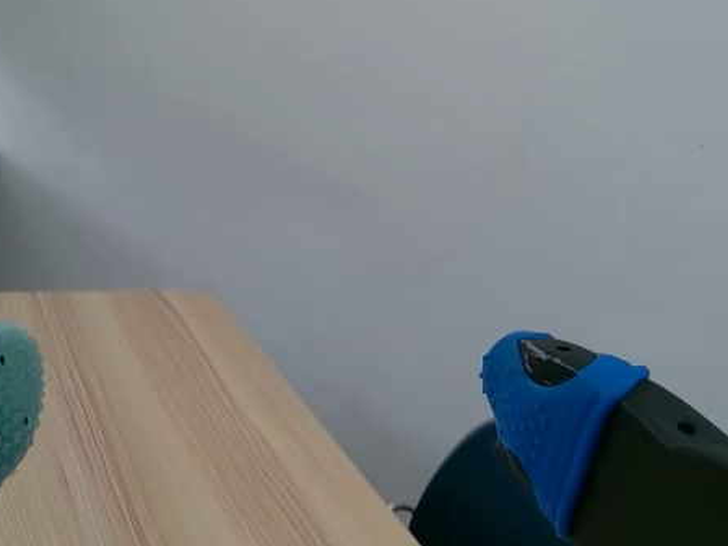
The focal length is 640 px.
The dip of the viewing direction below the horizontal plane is 21 deg.
